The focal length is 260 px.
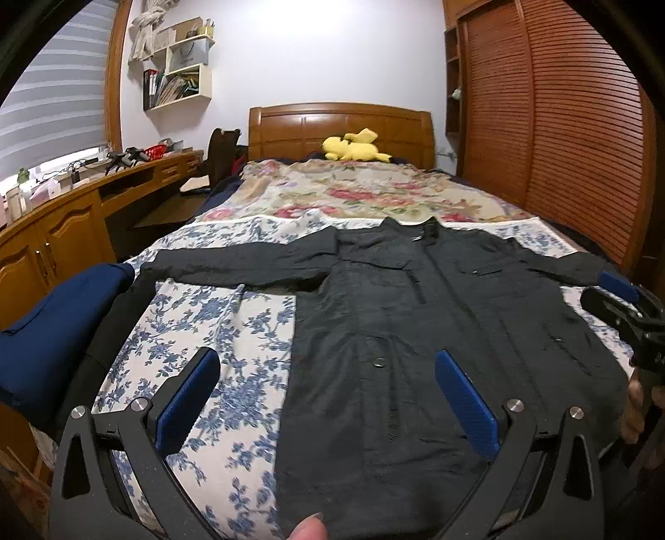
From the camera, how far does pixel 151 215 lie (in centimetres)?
112.7

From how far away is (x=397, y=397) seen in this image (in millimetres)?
224

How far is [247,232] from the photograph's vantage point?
646 millimetres

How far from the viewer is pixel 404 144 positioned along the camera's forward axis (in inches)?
67.37

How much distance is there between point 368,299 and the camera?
381mm

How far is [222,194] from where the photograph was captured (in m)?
1.067

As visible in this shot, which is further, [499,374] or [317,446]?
[499,374]

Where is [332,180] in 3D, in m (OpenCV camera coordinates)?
(0.035, -0.525, 1.298)

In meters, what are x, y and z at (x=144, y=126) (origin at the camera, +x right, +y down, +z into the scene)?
(-1.418, -1.188, 1.360)

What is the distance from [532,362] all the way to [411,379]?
0.167 metres

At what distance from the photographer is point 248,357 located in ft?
0.954

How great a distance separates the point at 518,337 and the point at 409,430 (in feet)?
0.693

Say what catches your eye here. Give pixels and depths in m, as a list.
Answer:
- black jacket [415, 353]: 0.280 m

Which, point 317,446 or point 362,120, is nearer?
point 317,446

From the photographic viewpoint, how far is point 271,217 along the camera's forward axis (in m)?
0.732

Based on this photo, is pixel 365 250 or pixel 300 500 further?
pixel 365 250

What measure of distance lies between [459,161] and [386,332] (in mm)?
1735

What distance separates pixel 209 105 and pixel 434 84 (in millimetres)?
1805
